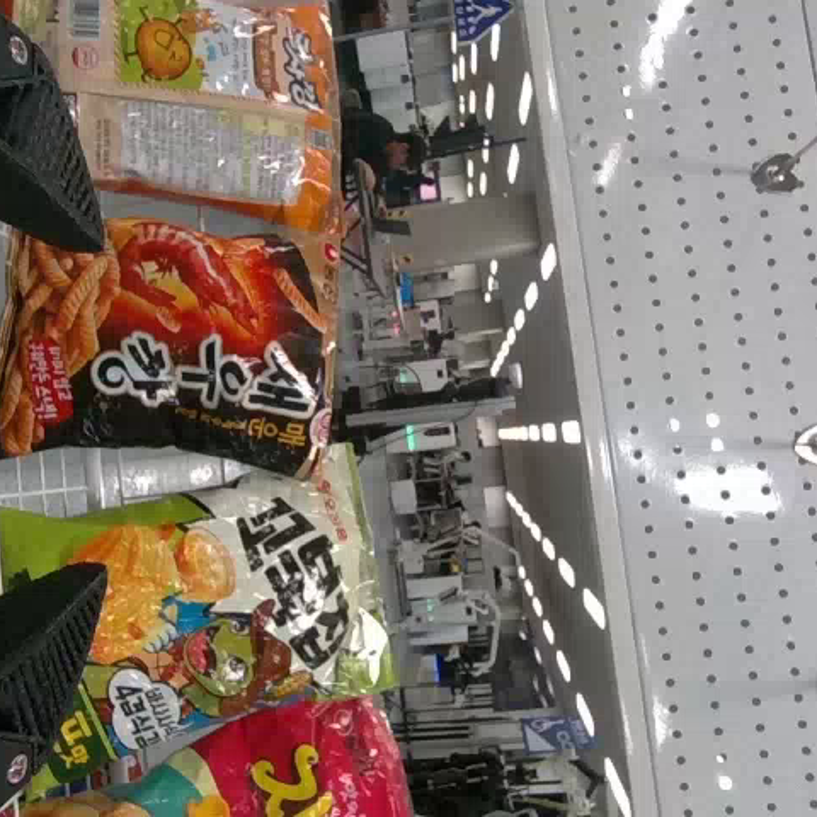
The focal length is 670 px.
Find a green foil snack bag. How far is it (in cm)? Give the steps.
Pixel: (244, 605)
Opposite edges: (168, 498), (218, 721)
Apparent size = sqrt((218 - 168)^2 + (721 - 498)^2) = 229 px
Physical size: about 13.4 cm
Distance = focal length * physical size / apparent size = 670 * 13.4 / 229 = 39.2 cm
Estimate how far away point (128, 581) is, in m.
0.383
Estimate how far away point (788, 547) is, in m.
0.414
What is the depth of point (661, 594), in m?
0.423
